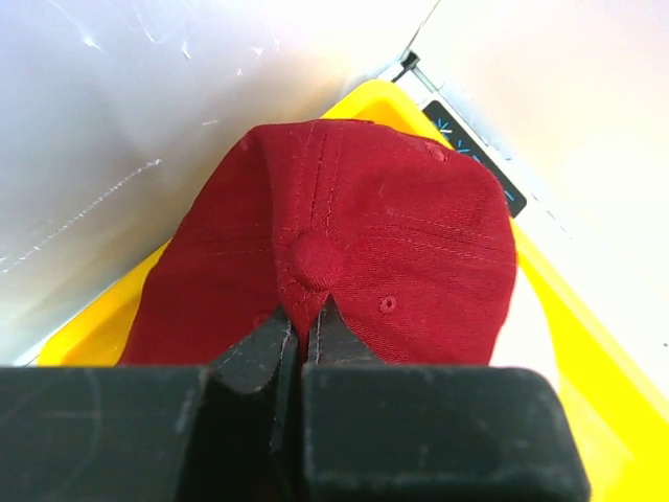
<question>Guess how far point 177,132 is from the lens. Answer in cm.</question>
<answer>~15.7cm</answer>
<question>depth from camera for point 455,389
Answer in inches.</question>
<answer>~1.3in</answer>
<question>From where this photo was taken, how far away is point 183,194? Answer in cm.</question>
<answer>~21.3cm</answer>
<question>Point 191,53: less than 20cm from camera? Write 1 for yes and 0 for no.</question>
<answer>1</answer>
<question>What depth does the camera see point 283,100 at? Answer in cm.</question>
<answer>~21.2cm</answer>
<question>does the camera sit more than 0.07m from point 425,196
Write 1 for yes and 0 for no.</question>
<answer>1</answer>
